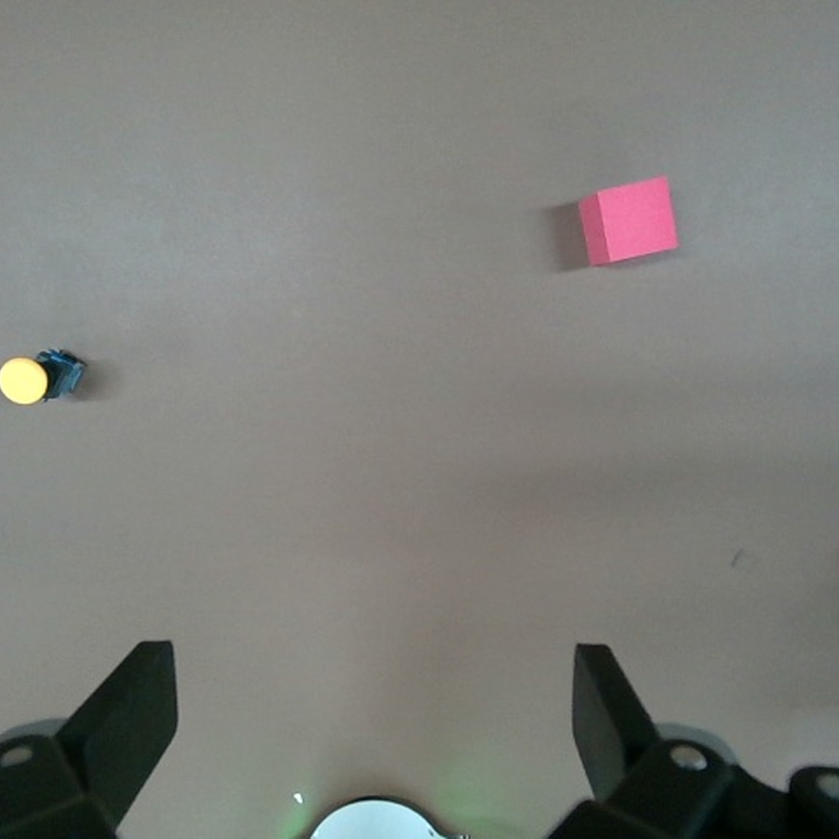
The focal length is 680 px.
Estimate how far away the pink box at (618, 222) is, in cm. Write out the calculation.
Actual size ≈ 7.3 cm
Edge pixels: (585, 230), (672, 211)
Apparent size = √((672 − 585)² + (230 − 211)²) = 89 px
Depth = focal length × actual size / apparent size = 680 × 7.3 / 89 = 55.8 cm
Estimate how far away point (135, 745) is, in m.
0.130
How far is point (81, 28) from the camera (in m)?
0.581
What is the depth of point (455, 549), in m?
0.675
